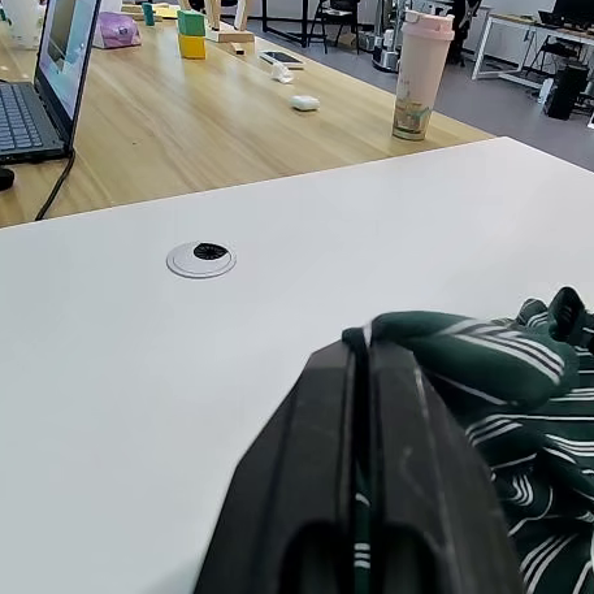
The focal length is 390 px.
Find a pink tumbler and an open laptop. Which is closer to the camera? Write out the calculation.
Pink tumbler: pixel (425, 76), depth: about 65.2 cm
Open laptop: pixel (3, 94), depth: about 58.1 cm
Compare the depths: 58.1 < 65.2
Closer: open laptop
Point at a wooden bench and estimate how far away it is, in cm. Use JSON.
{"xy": [225, 121], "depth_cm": 63.8}
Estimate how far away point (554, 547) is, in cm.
21.1
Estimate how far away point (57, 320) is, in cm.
28.5
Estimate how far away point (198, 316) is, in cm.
30.7
